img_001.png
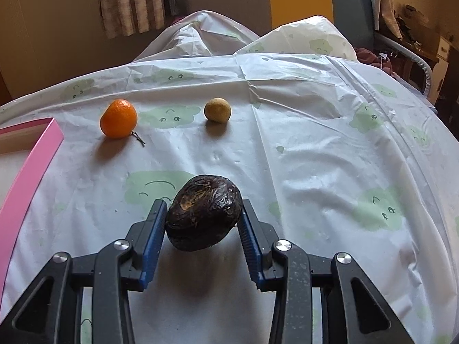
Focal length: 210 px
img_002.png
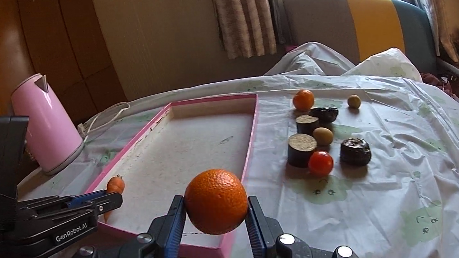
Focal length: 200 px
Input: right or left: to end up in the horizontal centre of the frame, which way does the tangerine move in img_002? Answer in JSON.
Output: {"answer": "left"}
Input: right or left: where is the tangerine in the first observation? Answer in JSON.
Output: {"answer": "left"}
